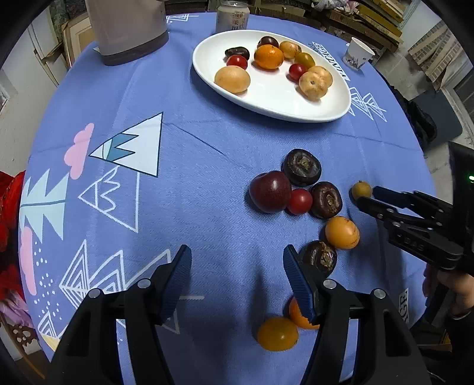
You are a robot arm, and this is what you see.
Q: Suppose a toy car drives from the orange loquat straight to the photo's right side. Does it have to cross the middle of the photo?
A: No.
Q: From the camera's view, would pushing the orange loquat on its left side make it slide toward the dark red plum?
A: No.
